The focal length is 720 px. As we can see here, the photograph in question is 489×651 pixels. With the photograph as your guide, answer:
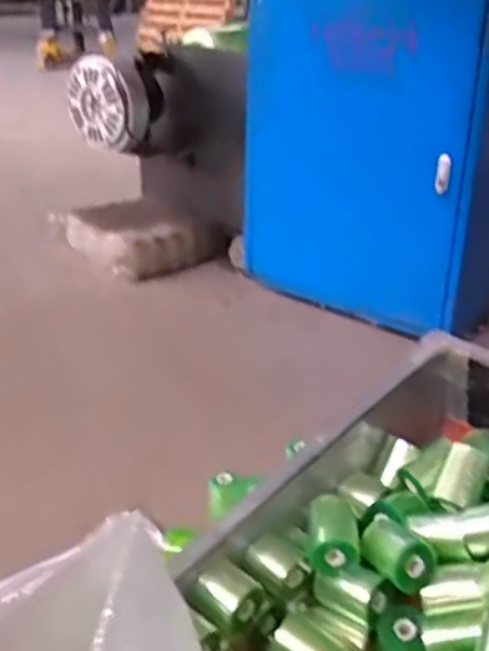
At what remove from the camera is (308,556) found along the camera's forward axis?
93.3cm

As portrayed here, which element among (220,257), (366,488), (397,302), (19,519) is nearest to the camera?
(366,488)

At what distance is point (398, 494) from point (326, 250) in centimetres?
95.3

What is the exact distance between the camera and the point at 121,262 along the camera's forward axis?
2095 millimetres

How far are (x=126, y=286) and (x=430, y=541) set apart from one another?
1341 mm

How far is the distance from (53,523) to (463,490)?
86.6 centimetres

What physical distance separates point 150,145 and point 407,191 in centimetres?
98.1

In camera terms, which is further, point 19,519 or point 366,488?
point 19,519

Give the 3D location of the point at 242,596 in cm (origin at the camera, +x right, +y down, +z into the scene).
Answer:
(-0.1, 31.9, 86.6)

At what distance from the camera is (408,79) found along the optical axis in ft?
5.078

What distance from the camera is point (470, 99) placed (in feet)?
4.852

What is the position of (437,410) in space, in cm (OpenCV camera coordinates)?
(33.9, 15.0, 125.7)

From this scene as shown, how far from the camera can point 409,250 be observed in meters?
1.732

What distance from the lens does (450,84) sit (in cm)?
148.4

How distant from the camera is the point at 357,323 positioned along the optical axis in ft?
6.168

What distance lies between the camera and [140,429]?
153.8 centimetres

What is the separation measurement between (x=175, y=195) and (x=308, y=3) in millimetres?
908

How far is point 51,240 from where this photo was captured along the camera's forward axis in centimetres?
221.5

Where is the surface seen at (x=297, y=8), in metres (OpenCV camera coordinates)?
(0.124, -0.742, 1.646)

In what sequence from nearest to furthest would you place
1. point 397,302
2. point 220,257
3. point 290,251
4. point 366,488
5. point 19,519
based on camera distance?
point 366,488
point 19,519
point 397,302
point 290,251
point 220,257

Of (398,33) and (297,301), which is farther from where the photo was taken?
(297,301)

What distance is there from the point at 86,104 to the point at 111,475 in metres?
1.151

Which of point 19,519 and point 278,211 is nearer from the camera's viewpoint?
point 19,519
